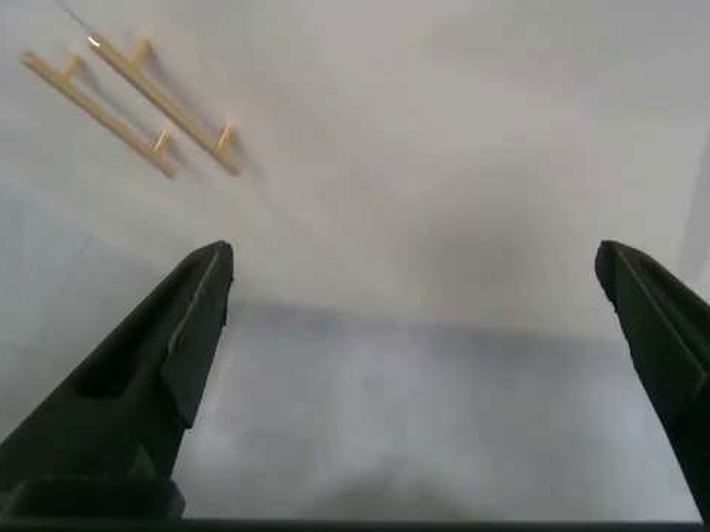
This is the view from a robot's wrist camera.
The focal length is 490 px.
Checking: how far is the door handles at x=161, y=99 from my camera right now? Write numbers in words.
Four hundred millimetres
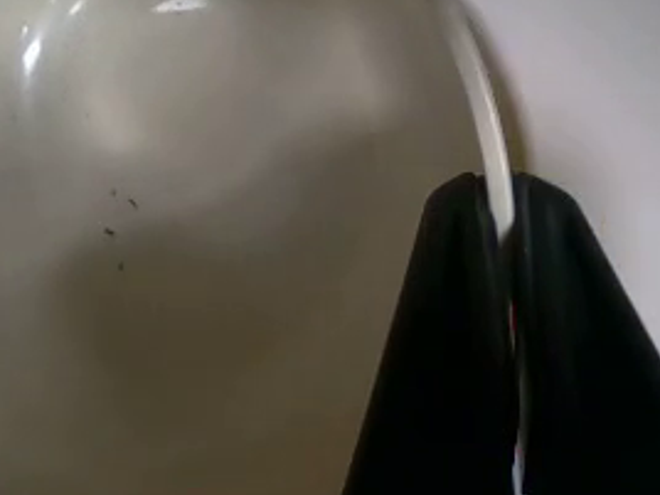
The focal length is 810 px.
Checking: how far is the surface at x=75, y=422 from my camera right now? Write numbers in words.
One hundred ninety-five millimetres
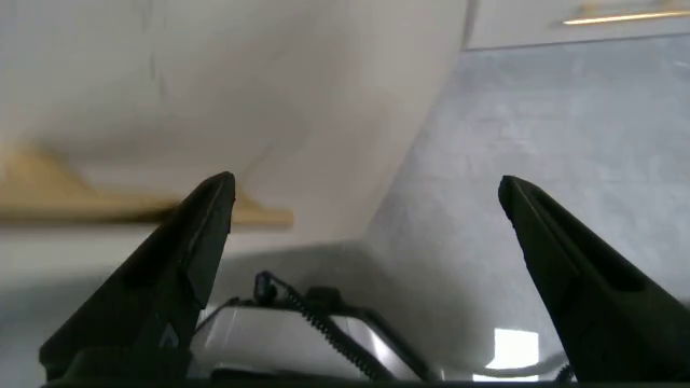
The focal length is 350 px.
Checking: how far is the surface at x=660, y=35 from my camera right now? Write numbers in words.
Six hundred twenty-five millimetres
